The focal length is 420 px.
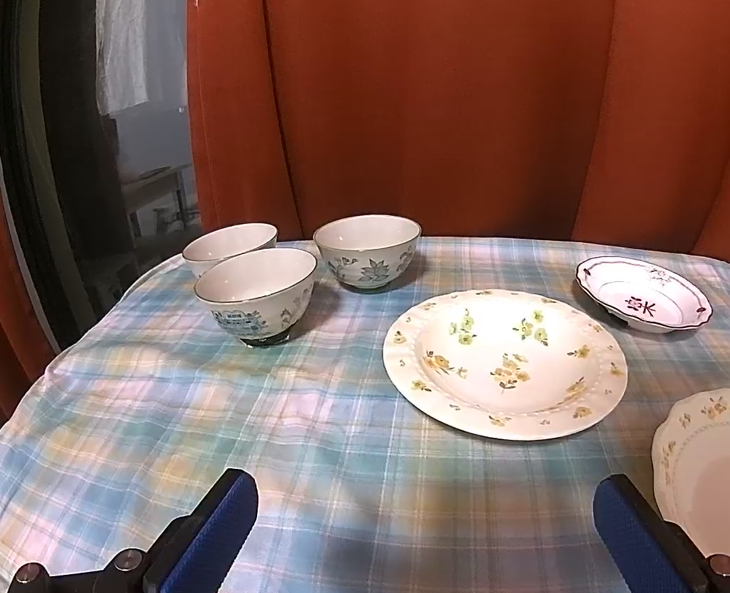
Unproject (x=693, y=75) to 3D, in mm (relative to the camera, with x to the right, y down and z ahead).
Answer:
(445, -347, 394)

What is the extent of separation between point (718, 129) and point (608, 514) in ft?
2.19

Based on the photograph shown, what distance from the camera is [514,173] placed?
559 mm

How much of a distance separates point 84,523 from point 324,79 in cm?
57.1

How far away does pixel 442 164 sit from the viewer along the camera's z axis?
1.889 ft

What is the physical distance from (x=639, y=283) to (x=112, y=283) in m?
1.72

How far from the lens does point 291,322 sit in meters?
0.40

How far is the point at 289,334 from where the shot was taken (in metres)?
0.43

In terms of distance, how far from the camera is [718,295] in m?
0.44

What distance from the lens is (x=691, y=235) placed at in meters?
0.54

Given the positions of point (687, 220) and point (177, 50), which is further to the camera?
point (177, 50)

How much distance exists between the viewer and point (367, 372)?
0.37 m

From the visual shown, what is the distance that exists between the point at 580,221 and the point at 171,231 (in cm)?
236.1

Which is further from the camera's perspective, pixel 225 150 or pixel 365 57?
pixel 225 150

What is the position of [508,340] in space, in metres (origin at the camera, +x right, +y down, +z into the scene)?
(0.136, 0.040, 0.377)

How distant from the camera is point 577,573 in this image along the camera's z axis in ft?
0.58

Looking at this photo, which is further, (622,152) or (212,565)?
(622,152)

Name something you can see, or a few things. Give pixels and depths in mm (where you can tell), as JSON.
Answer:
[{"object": "orange curtain", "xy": [419, 85], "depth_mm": 513}, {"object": "dark window", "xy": [54, 120]}, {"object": "plaid cloth", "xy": [149, 421], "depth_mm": 328}]
